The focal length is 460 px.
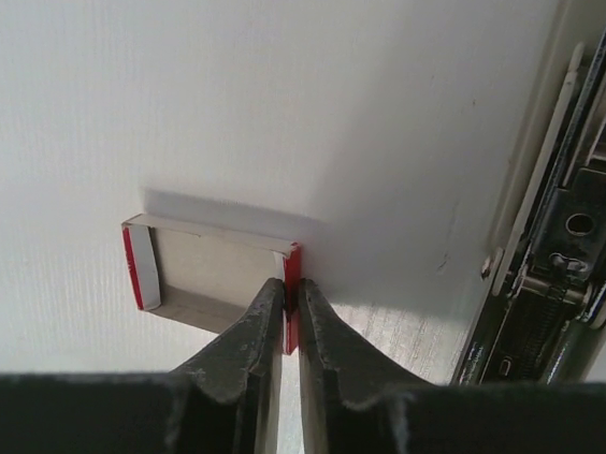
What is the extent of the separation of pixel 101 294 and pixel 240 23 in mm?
137

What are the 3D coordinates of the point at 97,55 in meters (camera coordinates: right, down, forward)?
(-0.070, -0.058, 0.156)

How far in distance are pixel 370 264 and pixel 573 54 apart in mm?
73

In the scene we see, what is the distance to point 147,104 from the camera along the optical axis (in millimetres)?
153

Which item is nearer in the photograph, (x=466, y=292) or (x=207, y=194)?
(x=466, y=292)

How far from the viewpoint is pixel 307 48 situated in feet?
0.402

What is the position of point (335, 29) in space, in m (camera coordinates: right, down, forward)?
(0.008, -0.050, 0.118)

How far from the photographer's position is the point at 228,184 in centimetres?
15.0

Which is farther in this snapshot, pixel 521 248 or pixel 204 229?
pixel 204 229

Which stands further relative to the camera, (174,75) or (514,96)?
(174,75)

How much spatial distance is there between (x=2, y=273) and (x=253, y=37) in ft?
0.648

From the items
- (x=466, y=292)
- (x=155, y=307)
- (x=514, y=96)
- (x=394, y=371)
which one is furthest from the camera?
(x=155, y=307)

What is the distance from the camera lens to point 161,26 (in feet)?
0.460

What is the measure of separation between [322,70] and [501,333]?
0.079 meters

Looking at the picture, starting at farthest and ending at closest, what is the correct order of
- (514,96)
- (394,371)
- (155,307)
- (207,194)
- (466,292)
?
(155,307) > (207,194) > (466,292) > (514,96) > (394,371)

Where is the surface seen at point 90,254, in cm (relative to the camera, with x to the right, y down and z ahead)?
(-9.2, 1.2, 19.8)

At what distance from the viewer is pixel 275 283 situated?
5.25 inches

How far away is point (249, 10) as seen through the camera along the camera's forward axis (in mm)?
126

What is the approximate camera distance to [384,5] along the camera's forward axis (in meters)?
0.111

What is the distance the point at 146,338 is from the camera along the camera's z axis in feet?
0.662

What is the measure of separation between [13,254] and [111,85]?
122mm

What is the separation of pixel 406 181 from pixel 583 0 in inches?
2.11

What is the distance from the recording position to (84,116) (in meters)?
0.169
